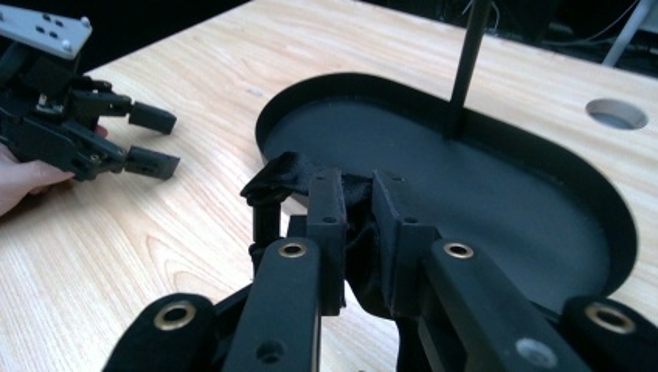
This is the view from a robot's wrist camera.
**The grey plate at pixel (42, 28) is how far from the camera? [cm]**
22.7 cm

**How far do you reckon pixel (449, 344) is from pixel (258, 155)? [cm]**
27.6 cm

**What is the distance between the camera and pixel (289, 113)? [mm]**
352 mm

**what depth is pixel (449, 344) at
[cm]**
6.5 cm

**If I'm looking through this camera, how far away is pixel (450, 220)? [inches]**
9.9 in

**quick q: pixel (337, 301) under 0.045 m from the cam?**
No

